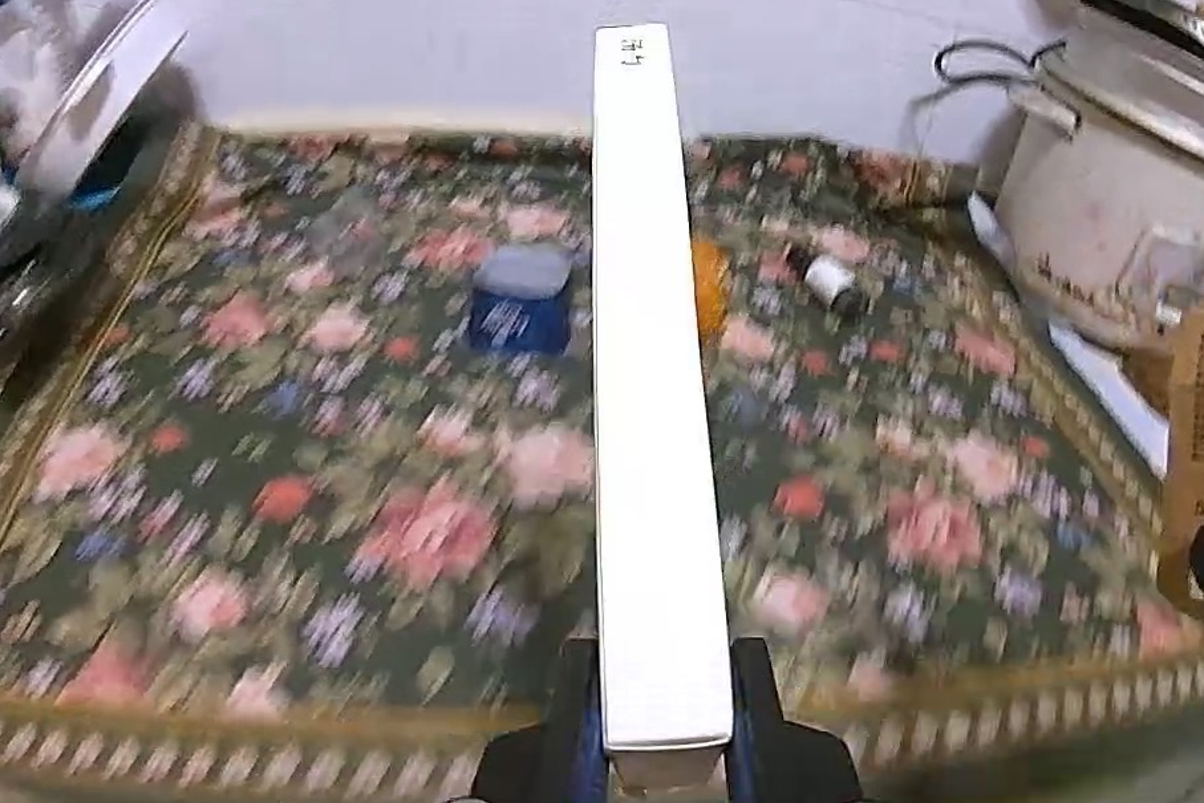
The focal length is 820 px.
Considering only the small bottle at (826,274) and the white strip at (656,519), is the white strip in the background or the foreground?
the foreground
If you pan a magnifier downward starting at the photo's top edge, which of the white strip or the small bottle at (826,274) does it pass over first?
the small bottle
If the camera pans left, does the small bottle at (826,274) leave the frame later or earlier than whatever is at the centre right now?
earlier
